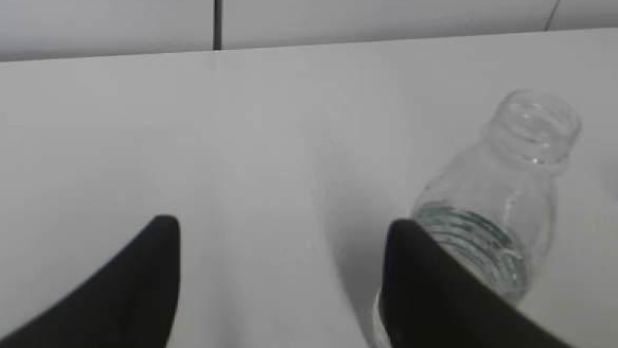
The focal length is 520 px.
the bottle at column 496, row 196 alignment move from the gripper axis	Right: 8.4 cm and down: 3.7 cm
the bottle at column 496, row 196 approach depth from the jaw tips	8.2 cm
